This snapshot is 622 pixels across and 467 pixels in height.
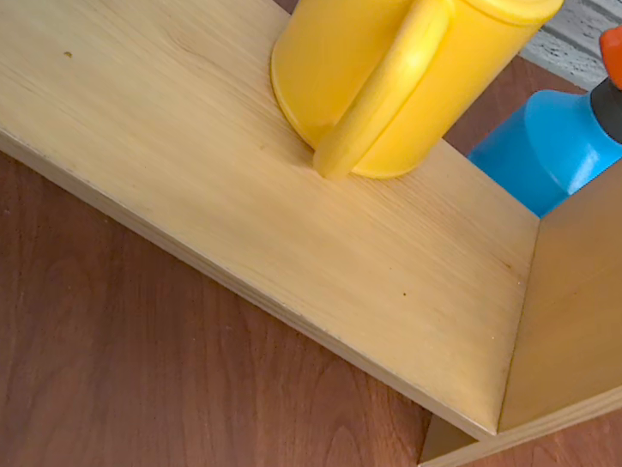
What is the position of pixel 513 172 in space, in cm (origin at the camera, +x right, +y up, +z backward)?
(13.5, 3.8, -36.8)

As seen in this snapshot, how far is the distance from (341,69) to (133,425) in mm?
176

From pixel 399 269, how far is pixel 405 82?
0.334 ft

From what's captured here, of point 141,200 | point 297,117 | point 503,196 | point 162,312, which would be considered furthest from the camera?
point 503,196

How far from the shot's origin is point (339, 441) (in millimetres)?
319

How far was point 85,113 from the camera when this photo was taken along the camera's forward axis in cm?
26.6

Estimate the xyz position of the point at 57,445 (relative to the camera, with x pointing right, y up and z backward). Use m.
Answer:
(-0.101, -0.084, -0.278)

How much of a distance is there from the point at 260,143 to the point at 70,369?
125 millimetres

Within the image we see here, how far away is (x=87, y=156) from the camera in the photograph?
10.11 inches

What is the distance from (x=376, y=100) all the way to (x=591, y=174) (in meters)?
0.193

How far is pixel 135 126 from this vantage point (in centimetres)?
27.1

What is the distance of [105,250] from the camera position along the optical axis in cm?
32.4

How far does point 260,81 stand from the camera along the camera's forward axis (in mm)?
309

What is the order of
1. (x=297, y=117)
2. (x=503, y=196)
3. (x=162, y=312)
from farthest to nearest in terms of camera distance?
(x=503, y=196)
(x=162, y=312)
(x=297, y=117)

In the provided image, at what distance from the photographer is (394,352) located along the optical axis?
0.267m

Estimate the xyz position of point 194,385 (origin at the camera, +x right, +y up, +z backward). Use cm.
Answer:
(-5.2, -7.0, -30.8)

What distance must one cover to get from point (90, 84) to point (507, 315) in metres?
0.218

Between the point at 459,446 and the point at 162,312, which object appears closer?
the point at 459,446

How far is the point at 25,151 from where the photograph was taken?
0.253m

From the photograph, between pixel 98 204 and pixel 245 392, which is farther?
pixel 245 392

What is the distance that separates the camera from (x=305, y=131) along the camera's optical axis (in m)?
0.296

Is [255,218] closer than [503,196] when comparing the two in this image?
Yes

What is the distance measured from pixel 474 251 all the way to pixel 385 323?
7.6 cm
